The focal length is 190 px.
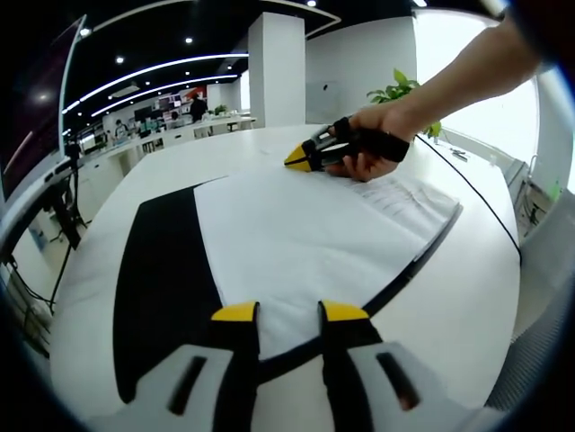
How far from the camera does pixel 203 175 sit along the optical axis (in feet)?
1.16

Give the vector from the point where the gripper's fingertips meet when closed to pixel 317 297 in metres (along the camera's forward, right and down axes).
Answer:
(0.011, 0.017, 0.000)

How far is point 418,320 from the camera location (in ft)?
0.33

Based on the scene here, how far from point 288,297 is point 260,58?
3135 mm

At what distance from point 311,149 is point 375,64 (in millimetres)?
3030

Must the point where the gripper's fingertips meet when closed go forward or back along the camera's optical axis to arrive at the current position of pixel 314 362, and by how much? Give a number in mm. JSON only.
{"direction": "back", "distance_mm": 27}

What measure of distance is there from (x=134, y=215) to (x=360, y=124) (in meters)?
0.38

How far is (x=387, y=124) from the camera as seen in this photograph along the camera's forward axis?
194 millimetres

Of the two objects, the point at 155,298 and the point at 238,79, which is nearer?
the point at 155,298

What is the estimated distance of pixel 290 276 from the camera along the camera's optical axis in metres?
0.14

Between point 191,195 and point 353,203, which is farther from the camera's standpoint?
point 191,195

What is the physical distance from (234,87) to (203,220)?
754.8 centimetres

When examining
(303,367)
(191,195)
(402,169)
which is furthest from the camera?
(402,169)

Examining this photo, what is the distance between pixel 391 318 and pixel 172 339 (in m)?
0.16

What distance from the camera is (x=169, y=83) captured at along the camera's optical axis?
4342 millimetres

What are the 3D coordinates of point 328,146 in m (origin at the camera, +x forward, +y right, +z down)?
(0.266, 0.058, -0.104)

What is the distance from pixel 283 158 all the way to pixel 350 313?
382 mm

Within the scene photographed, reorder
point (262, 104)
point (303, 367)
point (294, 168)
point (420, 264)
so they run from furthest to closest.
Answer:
1. point (262, 104)
2. point (294, 168)
3. point (420, 264)
4. point (303, 367)

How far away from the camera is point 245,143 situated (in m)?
0.61

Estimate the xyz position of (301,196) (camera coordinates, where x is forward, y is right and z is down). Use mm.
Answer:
(247, 15, -25)

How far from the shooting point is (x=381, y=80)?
200.5 cm

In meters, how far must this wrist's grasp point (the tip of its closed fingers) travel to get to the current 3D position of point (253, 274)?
0.05

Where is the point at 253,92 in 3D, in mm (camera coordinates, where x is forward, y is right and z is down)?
(2557, -581, -2001)

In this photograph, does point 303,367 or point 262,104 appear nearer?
point 303,367

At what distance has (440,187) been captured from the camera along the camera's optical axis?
0.994 ft

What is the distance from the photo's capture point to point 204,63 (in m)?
4.02

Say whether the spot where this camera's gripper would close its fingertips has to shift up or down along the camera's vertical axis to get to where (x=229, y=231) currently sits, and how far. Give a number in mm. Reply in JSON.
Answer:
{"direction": "up", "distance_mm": 42}
